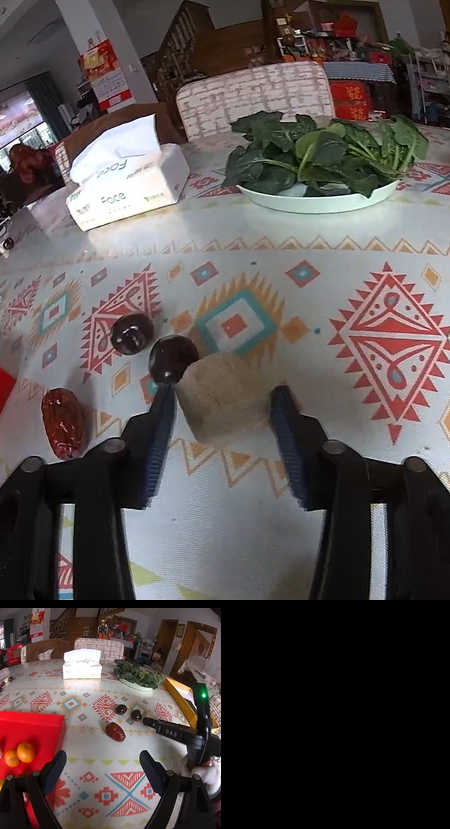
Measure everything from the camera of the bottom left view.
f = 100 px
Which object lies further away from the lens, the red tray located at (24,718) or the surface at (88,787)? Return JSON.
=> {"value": "red tray located at (24,718)"}
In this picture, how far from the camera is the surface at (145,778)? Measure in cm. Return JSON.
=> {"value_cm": 16.3}
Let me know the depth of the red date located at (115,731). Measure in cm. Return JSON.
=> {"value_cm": 19.8}
